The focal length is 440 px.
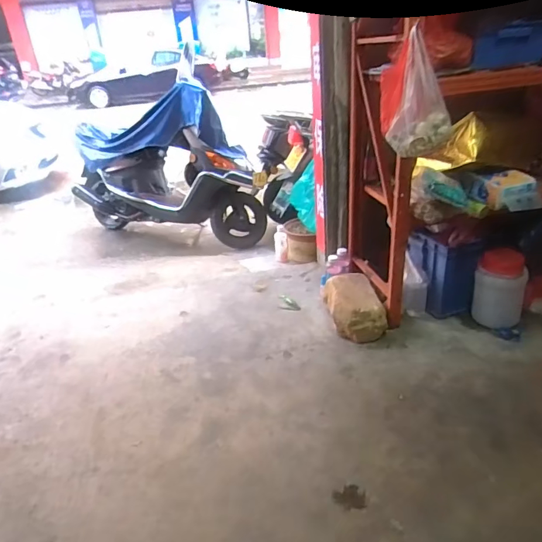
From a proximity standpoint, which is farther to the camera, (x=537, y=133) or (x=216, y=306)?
(x=216, y=306)

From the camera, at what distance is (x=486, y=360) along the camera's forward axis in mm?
1705

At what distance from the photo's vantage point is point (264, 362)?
163.0 cm

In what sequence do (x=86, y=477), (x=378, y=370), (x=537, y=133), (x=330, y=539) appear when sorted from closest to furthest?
1. (x=330, y=539)
2. (x=86, y=477)
3. (x=378, y=370)
4. (x=537, y=133)

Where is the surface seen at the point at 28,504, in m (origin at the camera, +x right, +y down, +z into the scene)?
(-0.656, 0.634, 1.196)

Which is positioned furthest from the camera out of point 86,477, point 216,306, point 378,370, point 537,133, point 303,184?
point 303,184

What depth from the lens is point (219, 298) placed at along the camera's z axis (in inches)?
85.64

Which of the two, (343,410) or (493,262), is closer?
(343,410)

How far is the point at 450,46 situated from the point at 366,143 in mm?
507

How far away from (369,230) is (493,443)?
1.013m

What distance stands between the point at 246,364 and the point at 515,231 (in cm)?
118.1

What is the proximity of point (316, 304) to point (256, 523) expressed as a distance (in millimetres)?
1081

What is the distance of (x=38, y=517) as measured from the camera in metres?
1.159

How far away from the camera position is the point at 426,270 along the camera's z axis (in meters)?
1.877

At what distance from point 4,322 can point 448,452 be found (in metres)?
2.041

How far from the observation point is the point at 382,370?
1.568m

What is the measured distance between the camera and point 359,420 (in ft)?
4.356

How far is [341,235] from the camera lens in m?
2.099

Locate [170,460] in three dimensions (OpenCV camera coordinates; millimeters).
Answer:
(-292, 553, 1285)

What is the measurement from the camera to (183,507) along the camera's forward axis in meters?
1.115

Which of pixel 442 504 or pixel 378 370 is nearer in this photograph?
pixel 442 504

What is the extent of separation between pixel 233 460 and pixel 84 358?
86.0 cm

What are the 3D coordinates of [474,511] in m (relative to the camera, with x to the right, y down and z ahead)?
(0.504, 0.597, 1.094)
